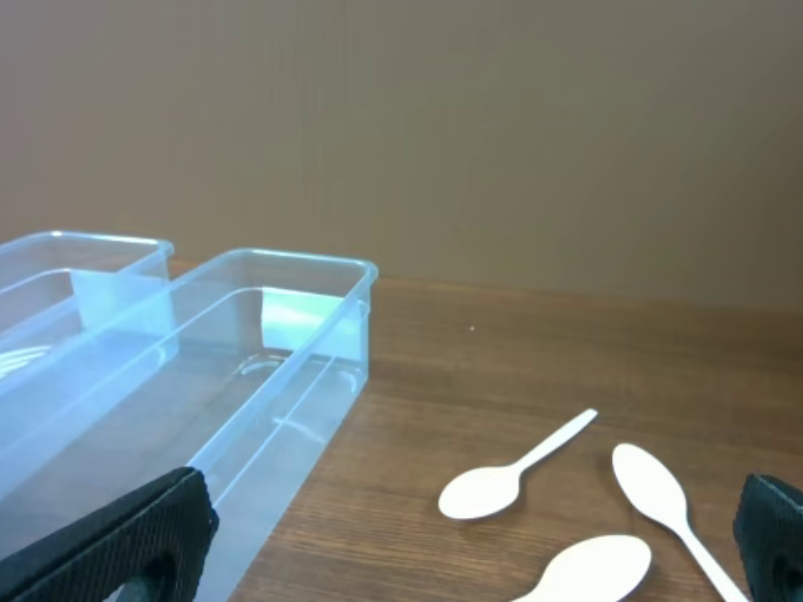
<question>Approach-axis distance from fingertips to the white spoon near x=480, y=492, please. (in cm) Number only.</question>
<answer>18.6</answer>
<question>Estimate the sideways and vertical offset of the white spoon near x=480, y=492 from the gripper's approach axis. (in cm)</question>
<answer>0.3 to the right / 17.9 down</answer>
